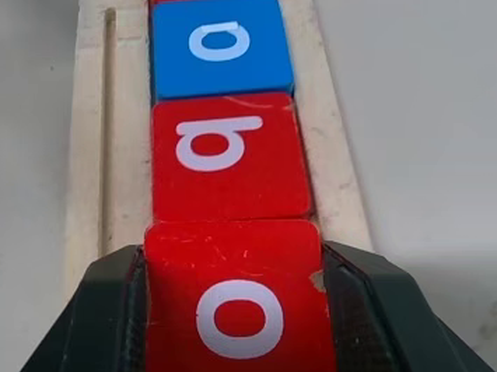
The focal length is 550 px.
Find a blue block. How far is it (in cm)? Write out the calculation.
Pixel: (217, 45)
Edges: (153, 49), (286, 42)
Size in the image = sqrt((286 - 153)^2 + (49 - 42)^2) = 133 px
Actual size ≈ 3.1 cm
Distance = focal length * actual size / size in the image = 550 * 3.1 / 133 = 12.8 cm
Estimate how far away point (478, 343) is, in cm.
10.2
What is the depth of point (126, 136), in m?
0.125
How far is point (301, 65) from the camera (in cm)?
13.4
